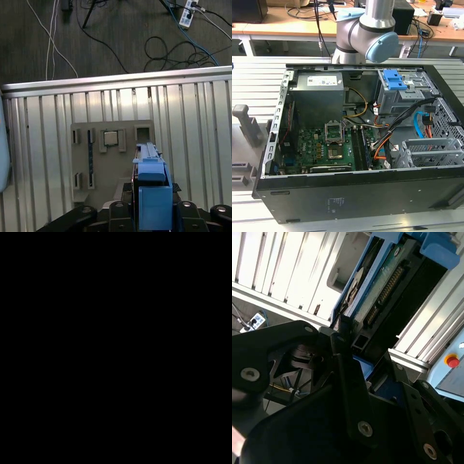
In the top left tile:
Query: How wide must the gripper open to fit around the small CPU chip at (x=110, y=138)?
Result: 3.3cm wide.
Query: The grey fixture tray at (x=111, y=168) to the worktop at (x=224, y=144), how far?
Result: About 29.4cm.
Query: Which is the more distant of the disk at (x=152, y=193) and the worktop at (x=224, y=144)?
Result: My answer is the worktop.
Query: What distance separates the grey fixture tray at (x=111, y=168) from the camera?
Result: The grey fixture tray at (x=111, y=168) sits about 47.8cm away.
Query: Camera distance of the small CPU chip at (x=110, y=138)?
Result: Approximately 47.0cm.
